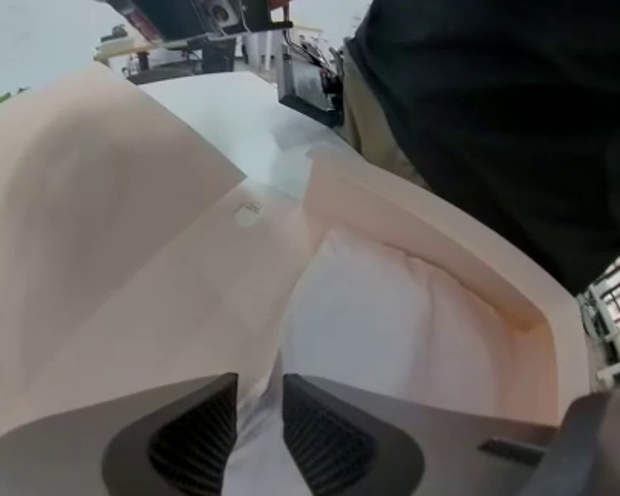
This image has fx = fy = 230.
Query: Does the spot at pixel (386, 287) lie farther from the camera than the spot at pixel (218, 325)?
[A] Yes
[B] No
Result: A
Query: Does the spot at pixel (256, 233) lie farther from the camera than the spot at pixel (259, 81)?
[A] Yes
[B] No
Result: B
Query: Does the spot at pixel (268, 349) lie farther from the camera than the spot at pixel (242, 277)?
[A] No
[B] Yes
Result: A
